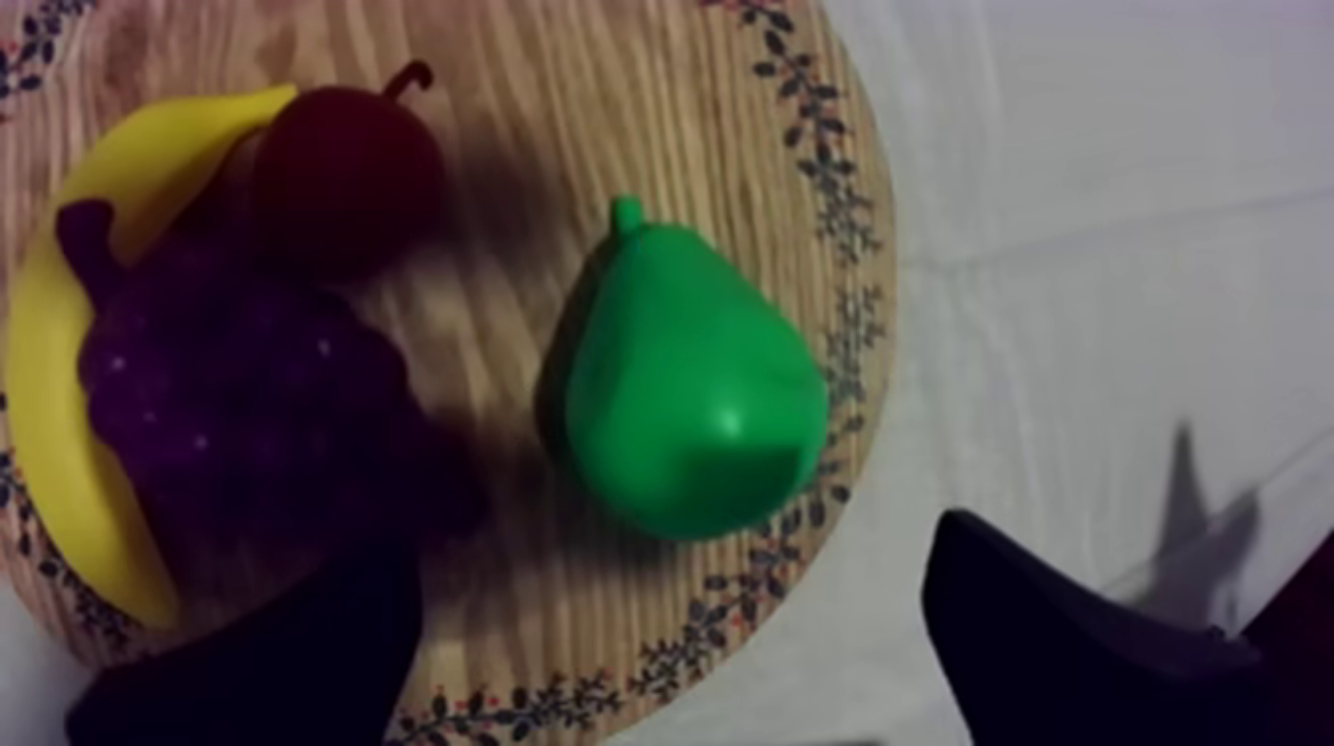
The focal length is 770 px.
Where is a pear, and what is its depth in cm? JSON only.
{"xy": [695, 397], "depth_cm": 18.0}
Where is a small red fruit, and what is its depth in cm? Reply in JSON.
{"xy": [348, 175], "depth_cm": 16.4}
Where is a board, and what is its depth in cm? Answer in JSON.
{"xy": [519, 122], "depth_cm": 22.1}
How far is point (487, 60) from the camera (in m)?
0.22
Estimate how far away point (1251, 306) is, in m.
0.36
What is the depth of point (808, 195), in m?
0.24
